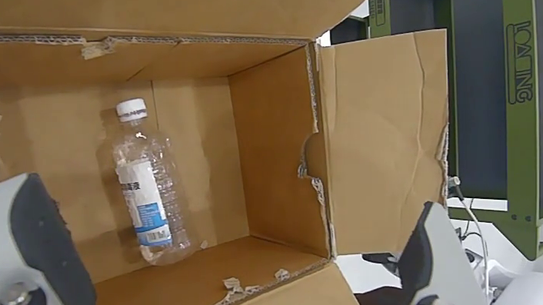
Question: Okay, and how long is the bottle near [141, 154] (centimeters)?
Answer: ~18 centimeters

Question: Quick check: width of the bottle near [141, 154] (centimeters)?
Answer: ~6 centimeters

Question: distance camera the bottle near [141, 154]
(Unit: centimeters)
Answer: ~38 centimeters

Question: depth of the white cap near [134, 108]
(Unit: centimeters)
Answer: ~39 centimeters

Question: Measure the white cap near [134, 108] to the bottle near [141, 154], straight line. (Unit: centimeters)
Answer: ~5 centimeters

